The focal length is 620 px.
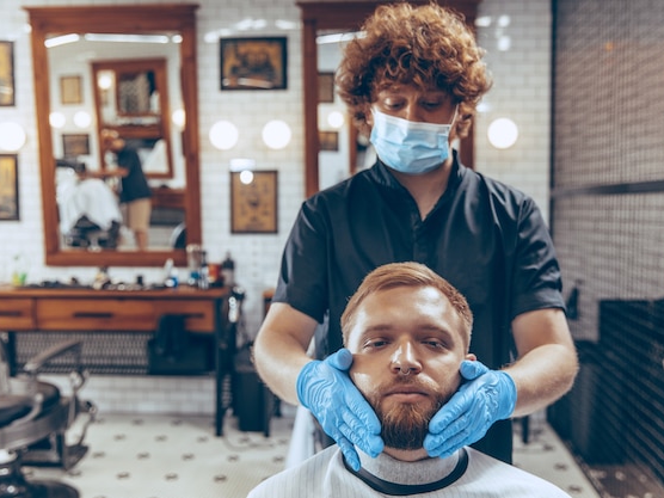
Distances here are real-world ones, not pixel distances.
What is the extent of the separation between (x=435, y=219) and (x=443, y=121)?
0.24 m

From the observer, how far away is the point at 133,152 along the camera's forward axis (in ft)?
13.8

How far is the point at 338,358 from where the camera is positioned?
1.14m

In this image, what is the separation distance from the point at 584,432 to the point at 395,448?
2.65 m

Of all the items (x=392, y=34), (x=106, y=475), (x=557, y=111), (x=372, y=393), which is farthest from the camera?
(x=557, y=111)

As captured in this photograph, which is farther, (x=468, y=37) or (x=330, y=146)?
(x=330, y=146)

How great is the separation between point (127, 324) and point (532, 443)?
258cm

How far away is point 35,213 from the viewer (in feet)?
14.3

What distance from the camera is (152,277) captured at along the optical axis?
4.29 m

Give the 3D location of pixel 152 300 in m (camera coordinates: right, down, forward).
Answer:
(-1.10, 0.31, 3.80)

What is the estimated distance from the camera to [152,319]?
3811mm

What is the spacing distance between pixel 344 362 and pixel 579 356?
2.75 m

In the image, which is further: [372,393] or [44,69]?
[44,69]

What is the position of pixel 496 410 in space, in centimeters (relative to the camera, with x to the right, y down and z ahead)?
(30, 29, 111)

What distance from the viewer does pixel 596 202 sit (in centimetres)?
350

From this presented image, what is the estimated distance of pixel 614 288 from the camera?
3.42 m

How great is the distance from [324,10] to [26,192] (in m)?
2.40

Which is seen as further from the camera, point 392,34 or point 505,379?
point 392,34

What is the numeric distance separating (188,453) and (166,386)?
0.83 meters

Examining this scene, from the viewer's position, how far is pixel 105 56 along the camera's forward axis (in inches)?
164

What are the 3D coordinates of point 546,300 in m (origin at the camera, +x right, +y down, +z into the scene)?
(0.49, 0.12, 1.41)

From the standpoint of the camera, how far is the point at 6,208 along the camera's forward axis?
4346 millimetres

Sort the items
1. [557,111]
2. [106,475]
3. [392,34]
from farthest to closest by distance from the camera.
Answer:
[557,111]
[106,475]
[392,34]
